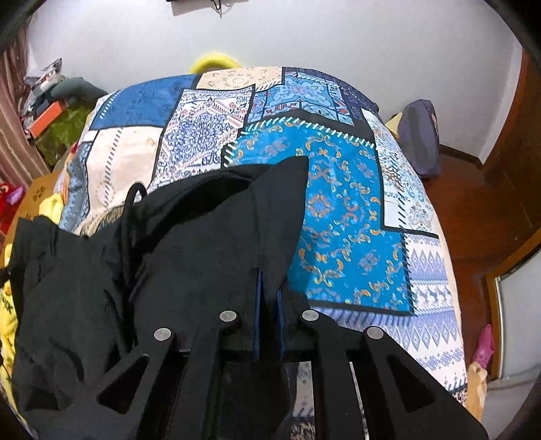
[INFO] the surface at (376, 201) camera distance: 25 cm
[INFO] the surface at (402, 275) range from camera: 21 cm
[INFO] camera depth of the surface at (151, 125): 33 cm
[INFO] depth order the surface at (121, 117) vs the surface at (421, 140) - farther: the surface at (421, 140)
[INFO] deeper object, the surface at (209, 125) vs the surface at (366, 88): the surface at (366, 88)
